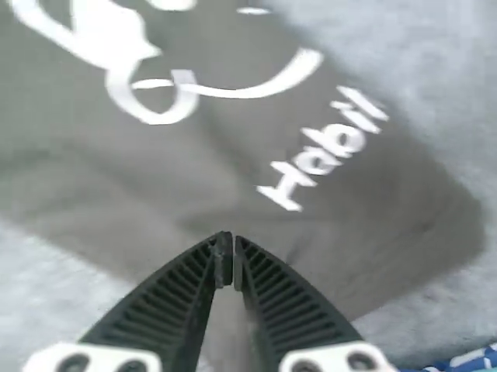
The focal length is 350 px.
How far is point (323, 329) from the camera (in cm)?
8.6
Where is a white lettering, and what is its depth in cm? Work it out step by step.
Position in the image: (293, 177)
Edge pixels: (275, 202), (297, 169)
Apparent size = sqrt((297 - 275)^2 + (202 - 169)^2) = 40 px
Actual size ≈ 1.9 cm
Distance from the camera = focal length * actual size / apparent size = 350 * 1.9 / 40 = 16.6 cm
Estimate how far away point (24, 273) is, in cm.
18.8
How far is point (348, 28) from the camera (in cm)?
13.6
